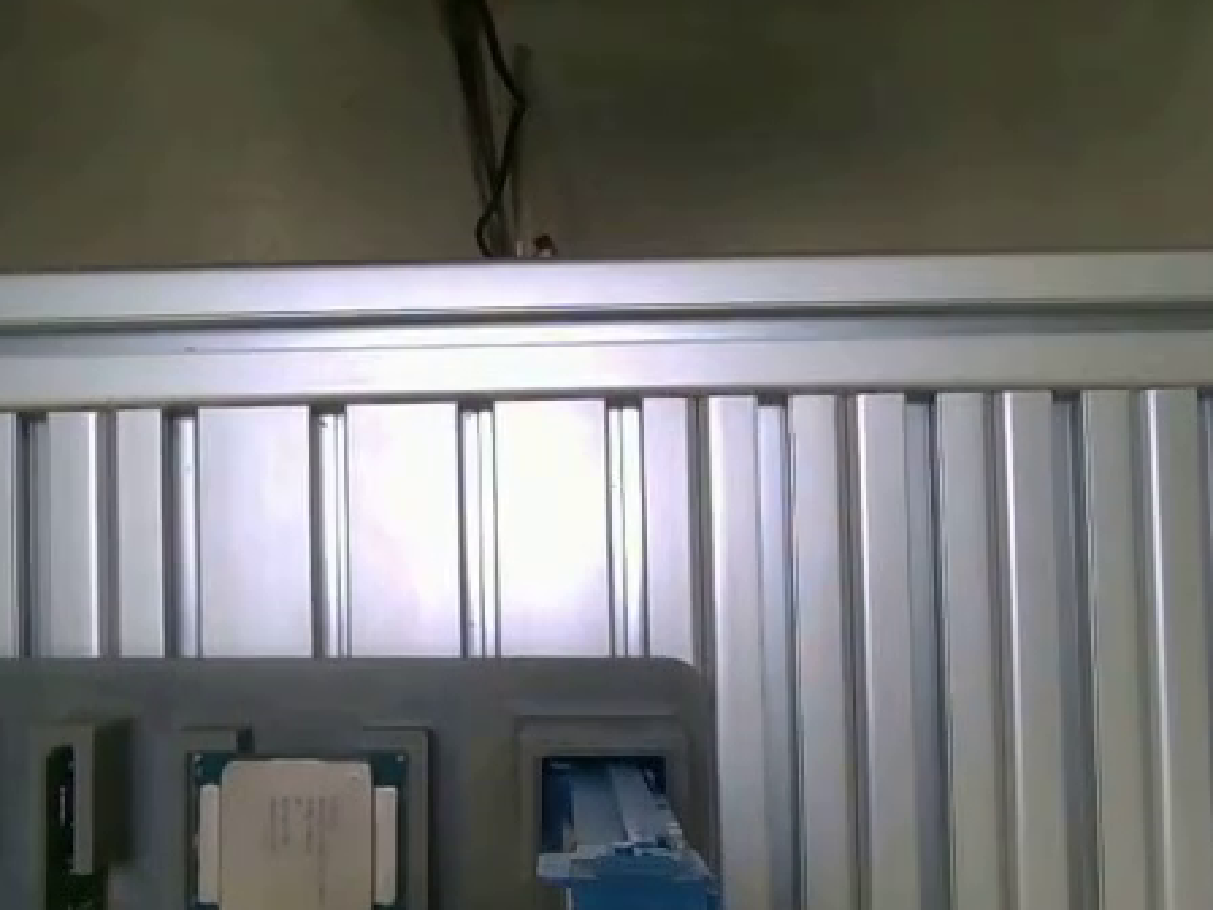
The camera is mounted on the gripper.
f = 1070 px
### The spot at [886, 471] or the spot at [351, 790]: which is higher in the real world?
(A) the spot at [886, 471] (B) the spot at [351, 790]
B

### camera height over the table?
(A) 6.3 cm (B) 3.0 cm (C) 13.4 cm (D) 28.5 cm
D

